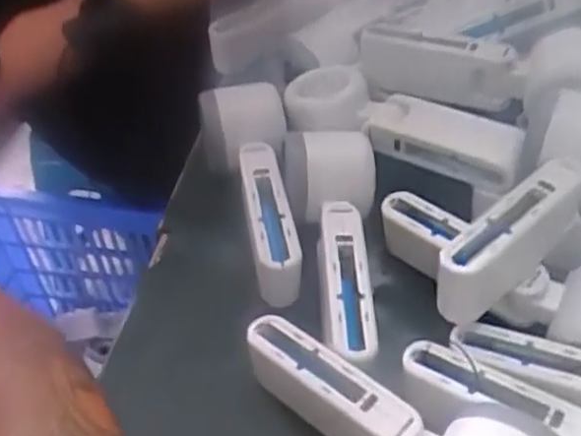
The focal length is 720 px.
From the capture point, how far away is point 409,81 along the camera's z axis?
0.473m

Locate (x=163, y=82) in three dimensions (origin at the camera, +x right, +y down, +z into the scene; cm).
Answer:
(-10.7, -11.5, 60.7)

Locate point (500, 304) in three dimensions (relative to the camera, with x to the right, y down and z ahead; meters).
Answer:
(0.110, 0.045, 0.372)

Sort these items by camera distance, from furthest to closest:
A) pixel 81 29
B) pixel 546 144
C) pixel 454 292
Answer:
pixel 81 29, pixel 546 144, pixel 454 292

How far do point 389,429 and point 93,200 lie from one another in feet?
2.103

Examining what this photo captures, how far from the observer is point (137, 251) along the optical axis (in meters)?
0.908

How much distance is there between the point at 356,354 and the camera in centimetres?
35.3

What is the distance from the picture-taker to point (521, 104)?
1.459 feet

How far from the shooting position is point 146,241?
34.68 inches

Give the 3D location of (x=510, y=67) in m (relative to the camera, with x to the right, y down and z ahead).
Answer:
(0.132, -0.090, 0.426)

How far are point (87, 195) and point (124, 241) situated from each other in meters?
0.072

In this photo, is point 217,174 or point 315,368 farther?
point 217,174

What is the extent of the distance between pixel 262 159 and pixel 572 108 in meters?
0.174

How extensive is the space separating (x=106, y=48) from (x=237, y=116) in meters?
0.220

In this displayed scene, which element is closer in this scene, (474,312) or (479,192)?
(474,312)

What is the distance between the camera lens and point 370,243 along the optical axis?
43.0 cm

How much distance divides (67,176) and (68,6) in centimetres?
31.8

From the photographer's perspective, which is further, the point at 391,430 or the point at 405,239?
the point at 405,239

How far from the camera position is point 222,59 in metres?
0.540

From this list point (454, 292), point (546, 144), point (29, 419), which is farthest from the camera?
point (546, 144)

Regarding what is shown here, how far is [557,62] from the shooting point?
17.82 inches

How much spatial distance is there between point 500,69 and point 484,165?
64mm

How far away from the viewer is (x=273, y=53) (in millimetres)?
474
